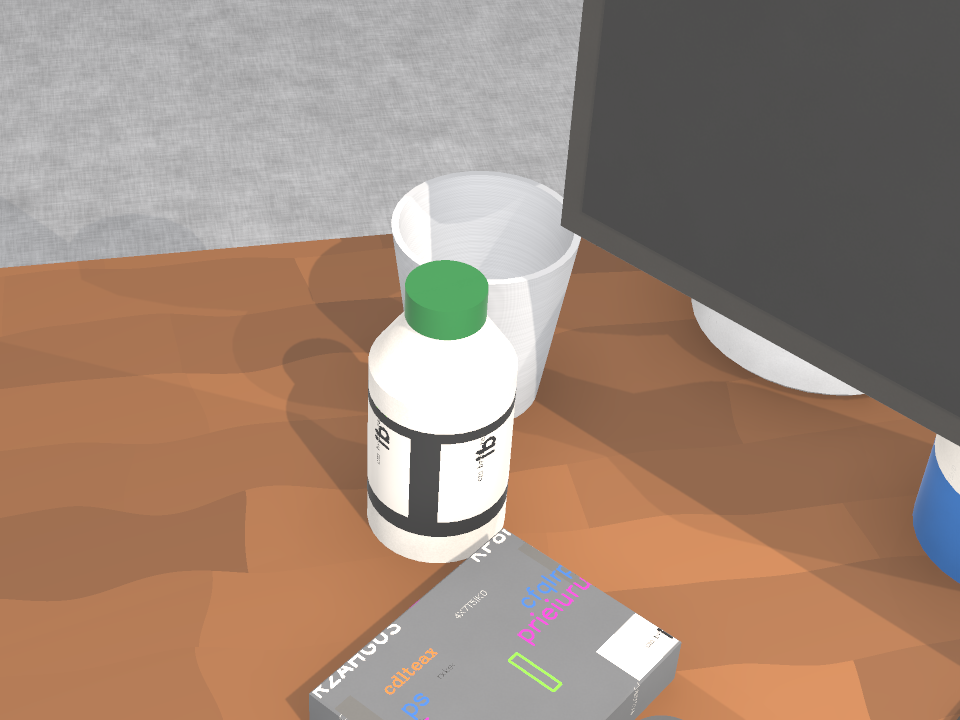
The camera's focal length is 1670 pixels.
Relative to the camera, the bottle near <440, 418> sits at a depth of 60.2 centimetres.
Between the bottle near <440, 418> and the spot at <491, 397>, the distance is 2.0 centimetres.
Of the pair the spot at <639, 285> and the spot at <491, 397>, the one farther out is the spot at <639, 285>.
From the lens, the spot at <548, 565> is about 62.4 centimetres away.
The image puts the spot at <391, 660> at a depth of 58.7 centimetres.
